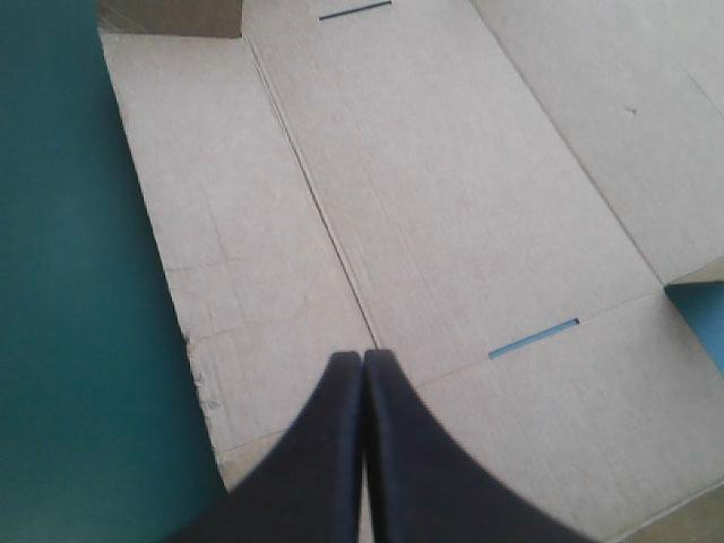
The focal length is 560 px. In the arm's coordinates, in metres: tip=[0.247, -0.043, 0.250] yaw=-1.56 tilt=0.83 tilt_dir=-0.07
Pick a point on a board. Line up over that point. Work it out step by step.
Board: at (453, 204)
Spot straight below the gripper: (331, 468)
Error right in the image ≈ 0.078 m
Error up in the image ≈ 0.155 m
Image right, in the arm's axes = (cos(yaw), sin(yaw)) = (cos(-1.56), sin(-1.56)) = (0.011, -1.000)
Image up, in the arm's axes = (-sin(yaw), cos(yaw)) = (1.000, 0.011)
Move = error right * image right + error up * image up = 0.078 * (0.011, -1.000) + 0.155 * (1.000, 0.011) = (0.156, -0.076) m
Target = tip + move = (0.247, -0.043) + (0.156, -0.076) = (0.403, -0.119) m
Distance to move = sqrt(0.156^2 + (-0.076)^2) = 0.174 m
Lined up to begin with (within 0.02 m)? 0.174 >= 0.02, so no
